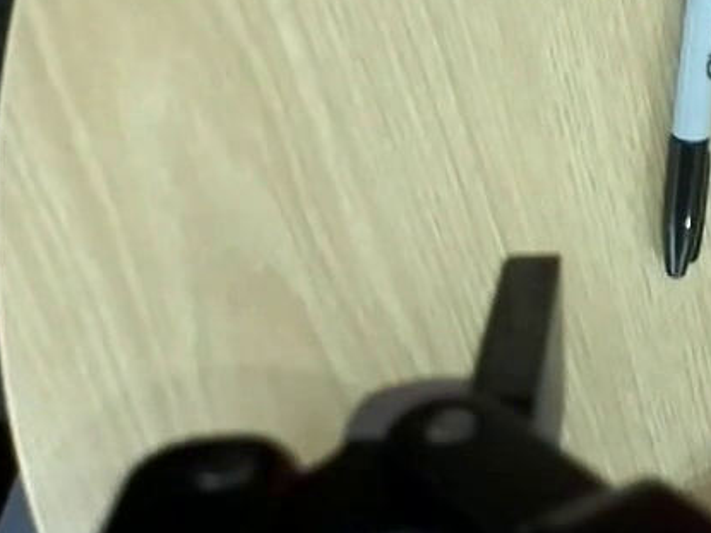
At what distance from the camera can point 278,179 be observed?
41.2cm

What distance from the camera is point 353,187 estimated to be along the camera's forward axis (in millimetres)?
408

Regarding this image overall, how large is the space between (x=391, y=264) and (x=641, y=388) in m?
0.095

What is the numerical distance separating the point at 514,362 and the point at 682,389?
0.308m

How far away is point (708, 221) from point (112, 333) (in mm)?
199

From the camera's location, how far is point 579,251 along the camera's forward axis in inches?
15.95

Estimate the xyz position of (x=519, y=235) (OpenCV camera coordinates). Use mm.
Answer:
(52, -10, 406)

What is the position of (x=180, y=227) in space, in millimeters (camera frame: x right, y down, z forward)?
(-53, -13, 425)

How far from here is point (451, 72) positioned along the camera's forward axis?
0.385 meters

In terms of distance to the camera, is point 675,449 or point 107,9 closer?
point 107,9

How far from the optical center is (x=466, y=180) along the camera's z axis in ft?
1.314

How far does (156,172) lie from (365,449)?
304 millimetres

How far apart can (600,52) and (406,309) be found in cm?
10.9

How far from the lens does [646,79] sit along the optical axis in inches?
14.80

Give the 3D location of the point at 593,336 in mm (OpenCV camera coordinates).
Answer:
(78, 24, 418)

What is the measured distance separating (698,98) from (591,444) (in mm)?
135

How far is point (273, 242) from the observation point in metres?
0.422

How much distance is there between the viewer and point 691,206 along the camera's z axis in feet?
1.248

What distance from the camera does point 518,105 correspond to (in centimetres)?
38.6
